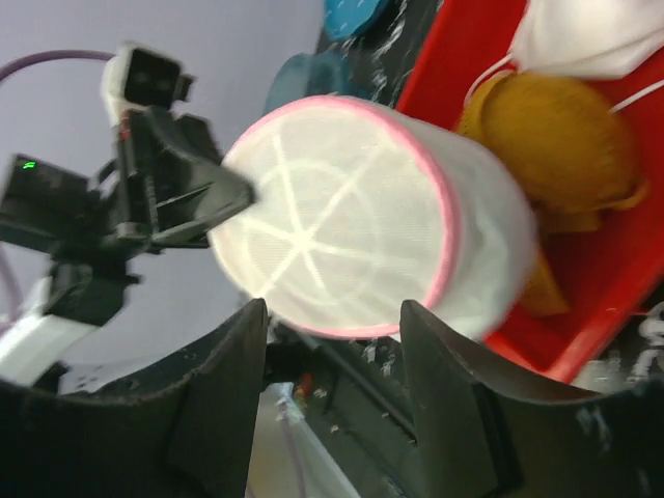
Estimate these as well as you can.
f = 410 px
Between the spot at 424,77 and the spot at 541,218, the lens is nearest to the spot at 541,218.
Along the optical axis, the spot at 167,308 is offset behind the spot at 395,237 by 0.65m.
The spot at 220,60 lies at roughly 0.75m from the camera.
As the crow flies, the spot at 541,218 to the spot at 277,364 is 0.43m.
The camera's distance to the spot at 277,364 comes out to 0.63m.
